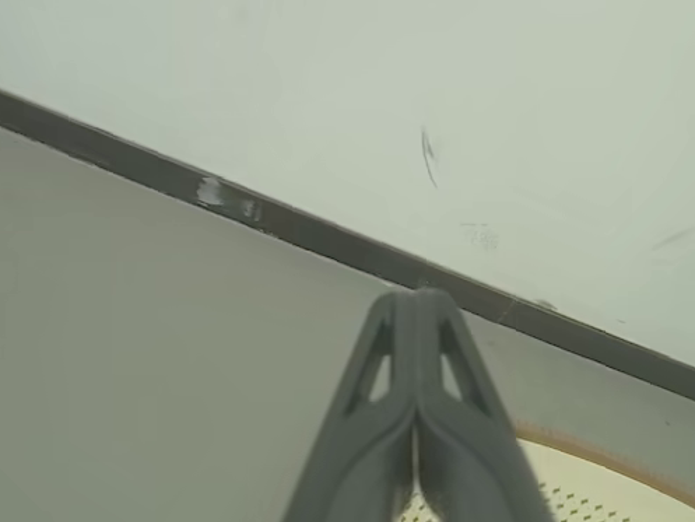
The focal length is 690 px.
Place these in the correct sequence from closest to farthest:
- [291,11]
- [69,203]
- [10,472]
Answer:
[10,472] → [291,11] → [69,203]

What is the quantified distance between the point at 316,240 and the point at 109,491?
1.029 ft

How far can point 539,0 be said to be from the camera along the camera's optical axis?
1.663 ft

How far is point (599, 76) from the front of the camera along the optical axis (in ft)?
1.751

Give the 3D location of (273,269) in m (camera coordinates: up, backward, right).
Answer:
(-0.008, -0.699, -0.071)

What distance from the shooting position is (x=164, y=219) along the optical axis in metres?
0.698

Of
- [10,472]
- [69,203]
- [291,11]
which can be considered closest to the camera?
[10,472]

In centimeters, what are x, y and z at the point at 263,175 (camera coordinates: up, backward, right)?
(8.5, -69.2, -8.1)

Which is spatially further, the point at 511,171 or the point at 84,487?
the point at 511,171

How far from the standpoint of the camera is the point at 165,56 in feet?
2.056

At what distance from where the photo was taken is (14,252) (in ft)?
2.037

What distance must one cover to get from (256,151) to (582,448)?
15.90 inches

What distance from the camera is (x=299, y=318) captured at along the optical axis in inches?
26.23

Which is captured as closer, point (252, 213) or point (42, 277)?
point (42, 277)

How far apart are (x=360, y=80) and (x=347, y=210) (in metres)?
0.149

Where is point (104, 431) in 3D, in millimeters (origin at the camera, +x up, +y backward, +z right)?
(-126, -536, -178)

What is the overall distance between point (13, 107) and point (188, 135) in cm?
18.1

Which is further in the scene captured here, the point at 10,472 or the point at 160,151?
the point at 160,151

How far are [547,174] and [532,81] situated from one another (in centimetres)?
9.4

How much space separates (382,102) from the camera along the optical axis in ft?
1.978

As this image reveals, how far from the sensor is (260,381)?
606 mm

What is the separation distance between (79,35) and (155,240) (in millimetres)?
200

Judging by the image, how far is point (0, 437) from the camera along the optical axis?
1.681ft
